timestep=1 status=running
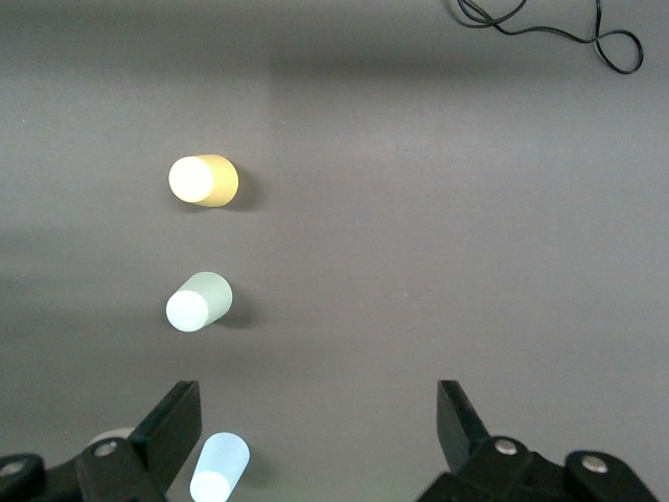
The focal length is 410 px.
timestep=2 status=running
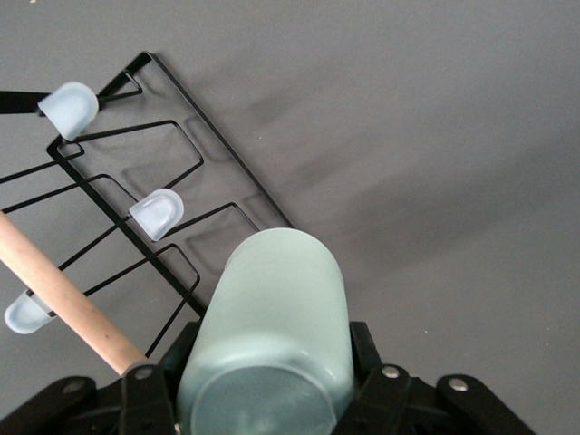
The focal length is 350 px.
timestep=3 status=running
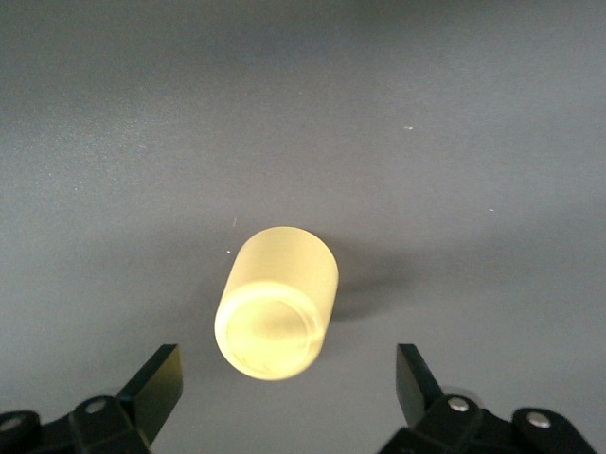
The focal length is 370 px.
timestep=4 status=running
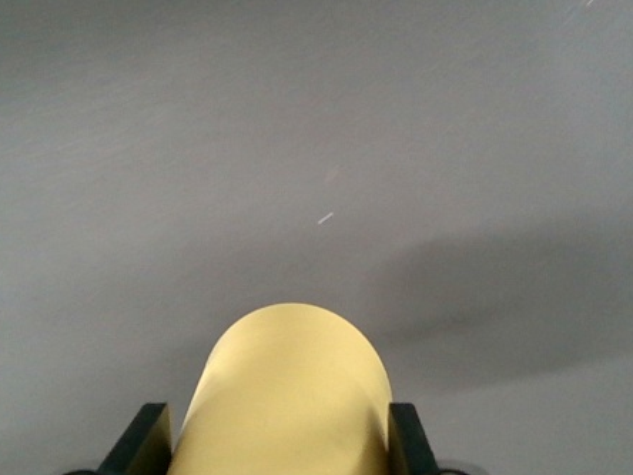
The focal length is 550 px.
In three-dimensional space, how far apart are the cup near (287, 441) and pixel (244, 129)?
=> 170 mm.
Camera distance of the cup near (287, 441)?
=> 120 mm.
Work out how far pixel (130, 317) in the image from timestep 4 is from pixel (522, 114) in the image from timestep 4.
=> 218 mm.
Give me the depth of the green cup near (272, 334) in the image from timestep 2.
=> 105 mm.
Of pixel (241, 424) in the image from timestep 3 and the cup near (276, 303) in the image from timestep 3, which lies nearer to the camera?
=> The cup near (276, 303) in the image from timestep 3.
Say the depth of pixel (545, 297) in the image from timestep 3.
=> 258 mm.
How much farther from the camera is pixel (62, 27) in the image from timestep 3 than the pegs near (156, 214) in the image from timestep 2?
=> 50 mm.
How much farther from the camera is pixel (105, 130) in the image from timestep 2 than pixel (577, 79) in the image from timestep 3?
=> 86 mm.
